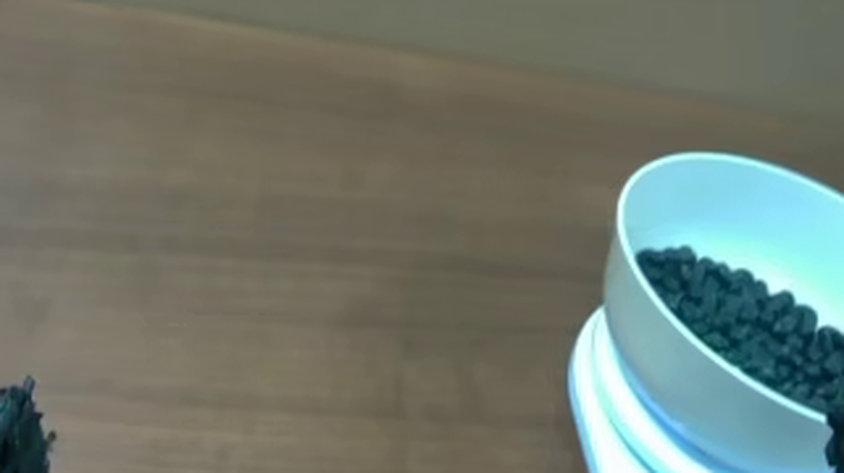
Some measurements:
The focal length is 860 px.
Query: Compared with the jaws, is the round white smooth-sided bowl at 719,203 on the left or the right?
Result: Right.
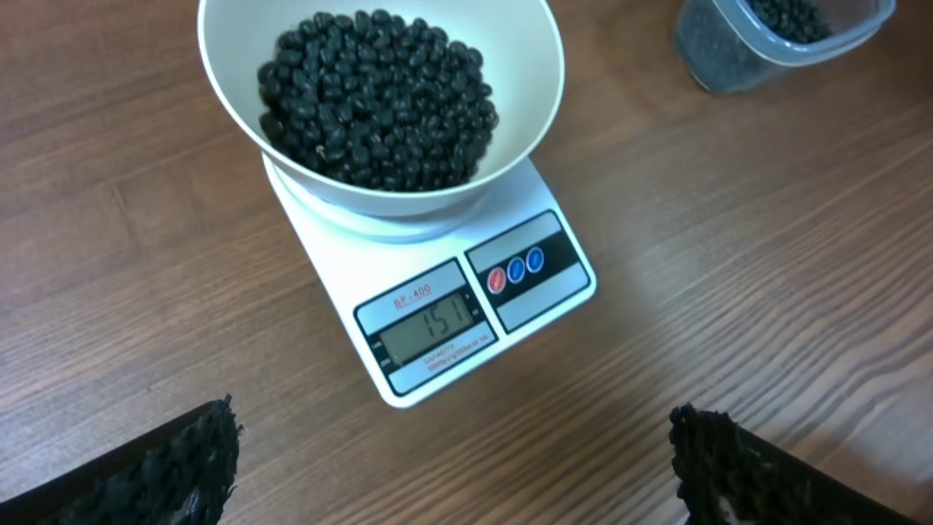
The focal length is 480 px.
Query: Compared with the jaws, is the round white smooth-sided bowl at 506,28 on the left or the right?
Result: Right.
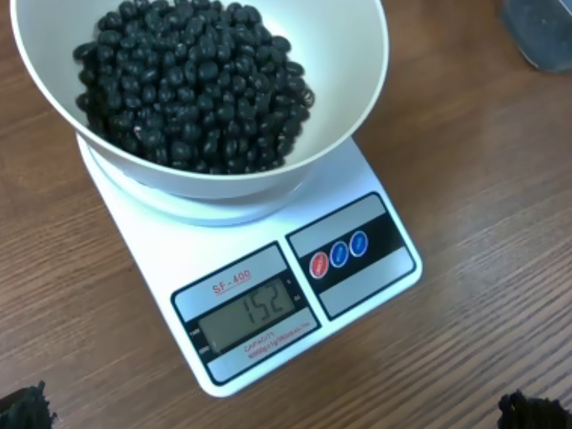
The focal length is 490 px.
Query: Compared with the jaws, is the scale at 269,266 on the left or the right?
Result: Left.
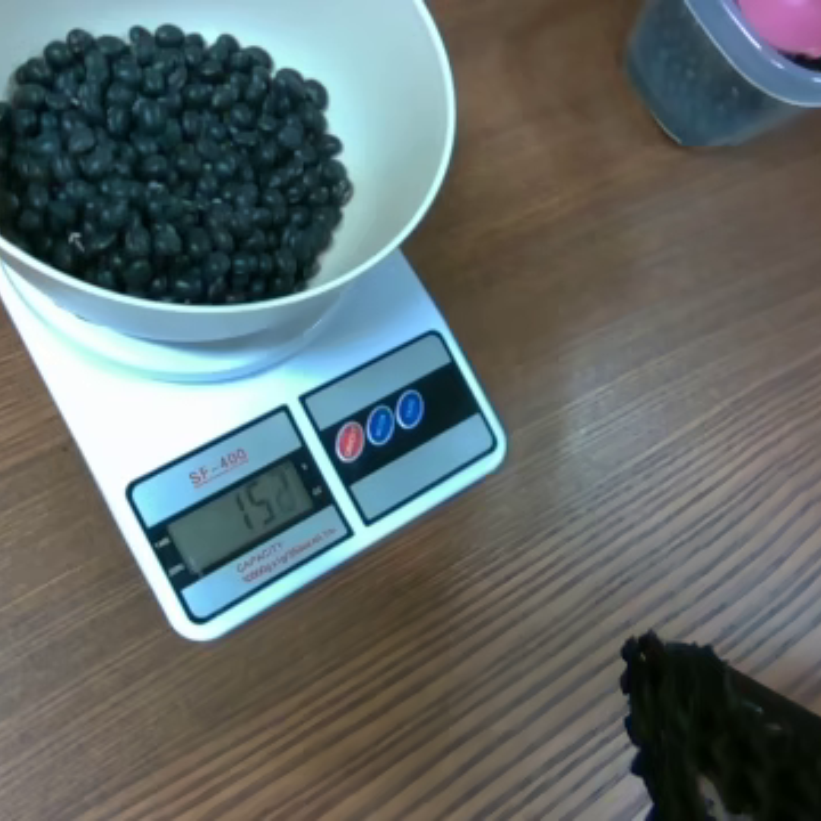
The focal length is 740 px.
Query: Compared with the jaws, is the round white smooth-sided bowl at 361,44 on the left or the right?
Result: Right.
